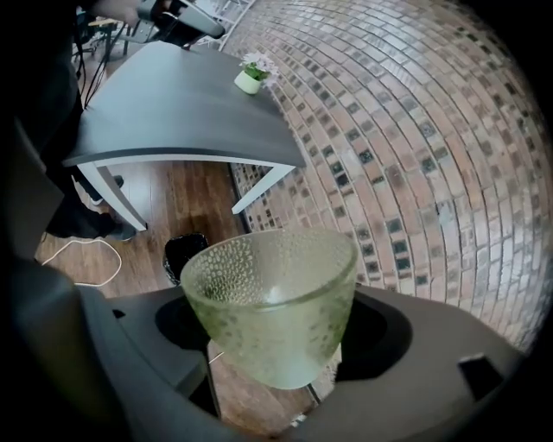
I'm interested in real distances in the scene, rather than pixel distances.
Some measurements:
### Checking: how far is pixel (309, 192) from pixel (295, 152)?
199 mm

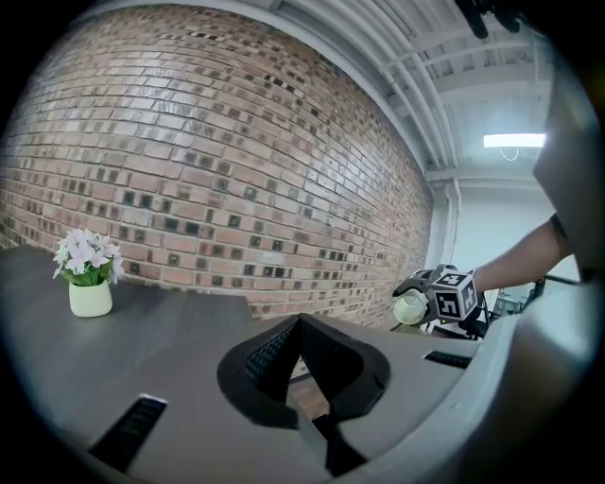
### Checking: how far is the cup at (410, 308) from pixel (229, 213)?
638 mm

